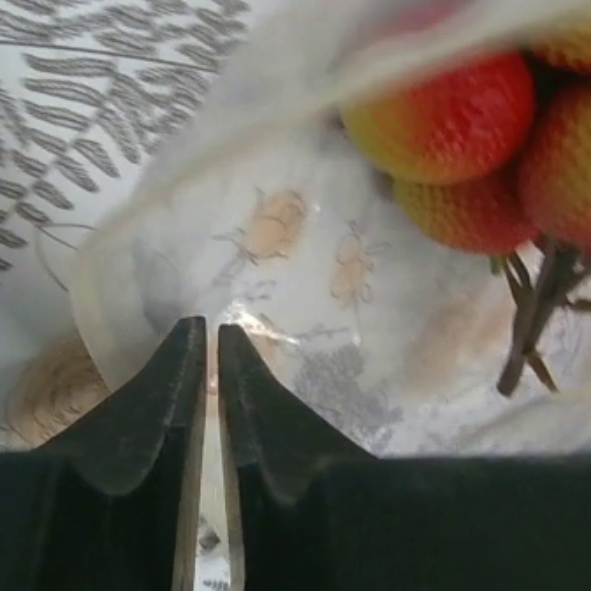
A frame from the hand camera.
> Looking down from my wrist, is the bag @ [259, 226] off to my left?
No
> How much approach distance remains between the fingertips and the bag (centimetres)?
~2.5 cm
